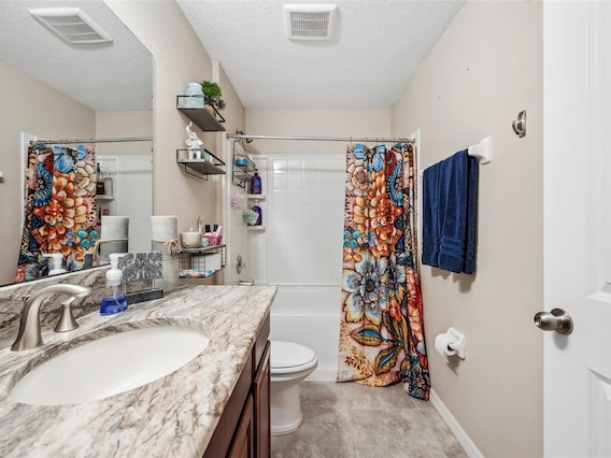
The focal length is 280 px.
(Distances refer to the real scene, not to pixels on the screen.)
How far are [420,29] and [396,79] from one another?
1.87ft

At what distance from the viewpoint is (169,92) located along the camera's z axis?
4.55ft

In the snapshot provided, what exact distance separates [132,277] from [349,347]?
1.60 metres

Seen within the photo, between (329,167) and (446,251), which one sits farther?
(329,167)

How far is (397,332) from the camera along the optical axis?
207 centimetres

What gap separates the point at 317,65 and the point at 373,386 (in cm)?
240

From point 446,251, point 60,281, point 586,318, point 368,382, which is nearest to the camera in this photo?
point 586,318

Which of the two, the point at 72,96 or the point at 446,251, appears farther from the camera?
the point at 446,251

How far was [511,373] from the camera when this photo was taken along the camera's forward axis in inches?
44.2

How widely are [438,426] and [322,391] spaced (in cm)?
75

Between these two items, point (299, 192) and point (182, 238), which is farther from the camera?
point (299, 192)

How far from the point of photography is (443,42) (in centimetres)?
169

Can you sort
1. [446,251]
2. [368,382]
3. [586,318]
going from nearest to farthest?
1. [586,318]
2. [446,251]
3. [368,382]

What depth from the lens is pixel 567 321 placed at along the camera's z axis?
65 centimetres

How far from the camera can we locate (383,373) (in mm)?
2060

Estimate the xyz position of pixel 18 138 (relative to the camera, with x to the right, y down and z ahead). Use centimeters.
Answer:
(-72, -23, 69)

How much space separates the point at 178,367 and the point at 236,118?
2.20 metres

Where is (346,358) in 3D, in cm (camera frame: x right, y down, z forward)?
(31, 98, 209)

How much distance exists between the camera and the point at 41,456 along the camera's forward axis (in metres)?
0.36

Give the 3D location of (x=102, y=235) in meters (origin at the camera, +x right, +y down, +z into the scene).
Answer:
(-0.73, 0.03, 1.00)

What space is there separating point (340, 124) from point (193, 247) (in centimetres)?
209

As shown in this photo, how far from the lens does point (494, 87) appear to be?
121 centimetres

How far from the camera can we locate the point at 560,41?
0.68 m
